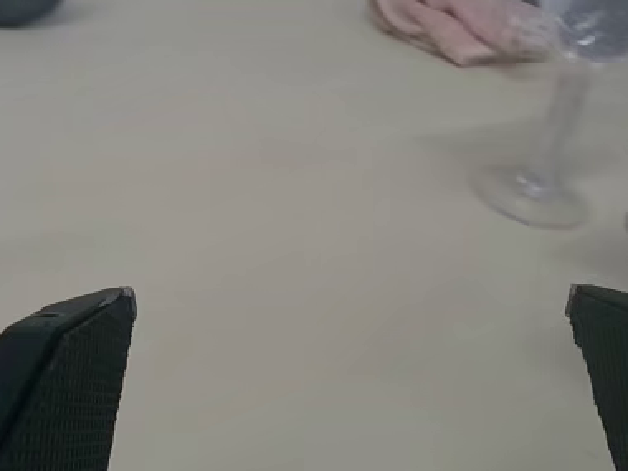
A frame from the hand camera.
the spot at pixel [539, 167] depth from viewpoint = 37.8 centimeters.
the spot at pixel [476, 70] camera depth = 56.4 centimeters.
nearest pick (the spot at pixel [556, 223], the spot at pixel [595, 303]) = The spot at pixel [595, 303].
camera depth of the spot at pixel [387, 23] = 61.6 centimeters.
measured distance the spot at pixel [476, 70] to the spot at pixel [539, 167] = 21.3 centimeters.
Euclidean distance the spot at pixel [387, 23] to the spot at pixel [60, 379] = 59.1 centimeters.
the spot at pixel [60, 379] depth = 7.3 centimeters.
